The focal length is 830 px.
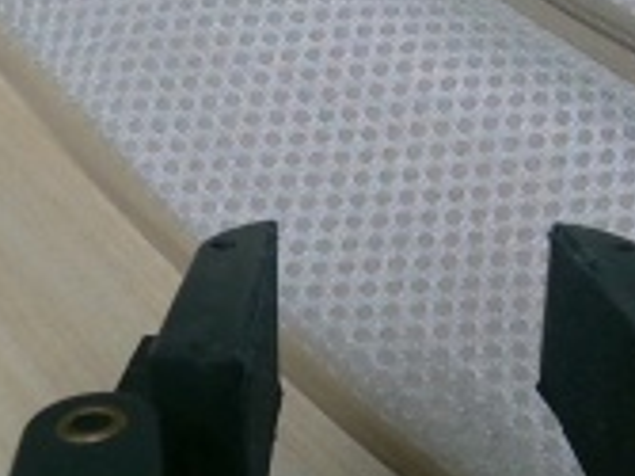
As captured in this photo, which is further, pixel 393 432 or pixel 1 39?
pixel 1 39

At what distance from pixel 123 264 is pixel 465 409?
2.51 inches

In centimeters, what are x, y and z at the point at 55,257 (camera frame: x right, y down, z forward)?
(-4.6, 0.3, 14.7)

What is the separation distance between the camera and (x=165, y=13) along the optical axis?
0.159m

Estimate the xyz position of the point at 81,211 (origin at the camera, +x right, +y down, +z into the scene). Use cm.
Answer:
(-4.3, -0.5, 15.2)

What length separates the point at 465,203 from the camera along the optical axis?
5.53 inches

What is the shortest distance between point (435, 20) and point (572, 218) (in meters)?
0.046

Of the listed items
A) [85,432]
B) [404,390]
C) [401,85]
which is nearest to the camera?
[85,432]

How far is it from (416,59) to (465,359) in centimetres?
5.6

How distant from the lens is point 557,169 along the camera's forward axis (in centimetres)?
14.2

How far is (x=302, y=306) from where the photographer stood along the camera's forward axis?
0.136 metres

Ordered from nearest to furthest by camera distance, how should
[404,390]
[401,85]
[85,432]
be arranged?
[85,432] < [404,390] < [401,85]

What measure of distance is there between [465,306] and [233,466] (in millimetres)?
69

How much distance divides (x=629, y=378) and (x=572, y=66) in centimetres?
9.2

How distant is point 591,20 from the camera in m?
0.161

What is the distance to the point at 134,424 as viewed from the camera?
6.8 centimetres

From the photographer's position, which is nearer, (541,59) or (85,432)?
(85,432)

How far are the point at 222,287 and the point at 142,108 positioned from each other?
79 millimetres

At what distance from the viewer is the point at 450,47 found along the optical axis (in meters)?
0.152

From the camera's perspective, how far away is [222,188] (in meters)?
0.146

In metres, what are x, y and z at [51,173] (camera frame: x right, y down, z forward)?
(-0.050, -0.012, 0.156)

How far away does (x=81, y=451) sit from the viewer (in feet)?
0.213
